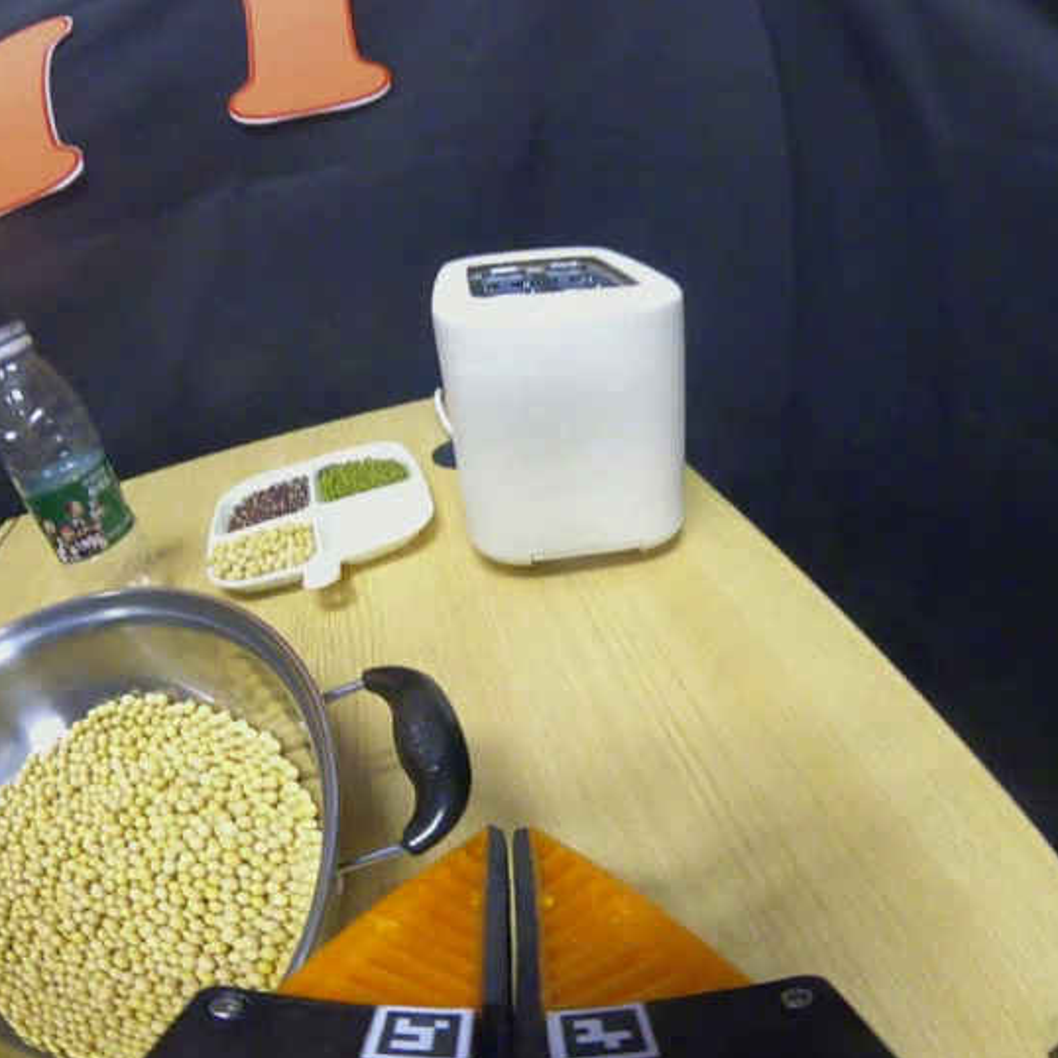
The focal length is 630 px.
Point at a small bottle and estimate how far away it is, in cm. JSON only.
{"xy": [48, 443], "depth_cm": 28.1}
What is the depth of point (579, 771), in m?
0.23
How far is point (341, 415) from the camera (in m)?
0.69
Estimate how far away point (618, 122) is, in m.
0.55
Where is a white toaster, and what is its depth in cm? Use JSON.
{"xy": [553, 315], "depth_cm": 25.5}
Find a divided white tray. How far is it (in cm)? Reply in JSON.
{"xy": [370, 522], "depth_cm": 38.5}
